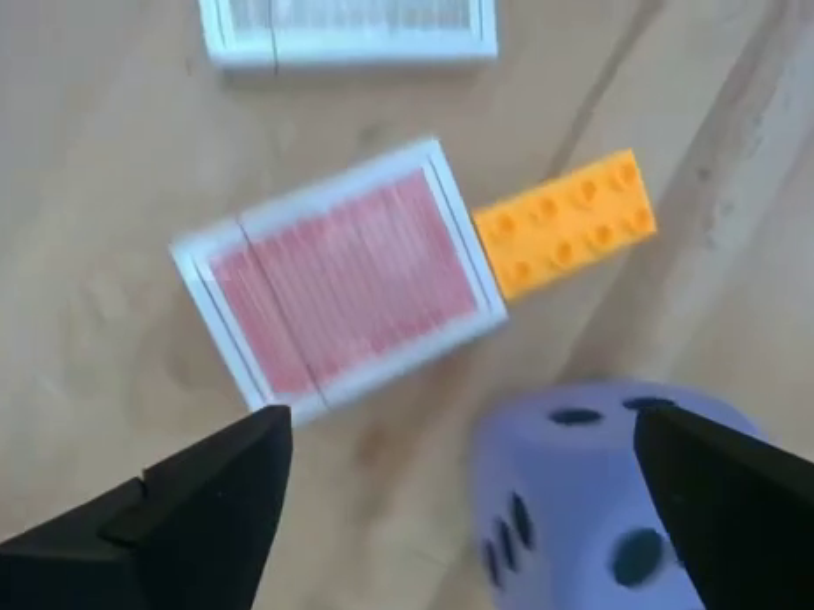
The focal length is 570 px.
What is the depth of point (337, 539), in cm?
21.2
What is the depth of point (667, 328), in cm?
23.3
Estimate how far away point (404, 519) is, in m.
0.22
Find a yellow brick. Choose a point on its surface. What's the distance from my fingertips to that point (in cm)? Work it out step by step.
Where the fingertips would meet: at (460, 420), depth ≈ 11.0 cm
Yellow brick: at (549, 230), depth ≈ 19.5 cm
Ahead = object depth − fingertip depth = 19.5 − 11.0 = 8.5 cm
Right of the fingertips ≈ 3.9 cm
Down from the fingertips ≈ -5.0 cm
Distance = √(ahead² + right² + down²) = √(8.5² + 3.9² + (-5.0)²) = 10.6 cm
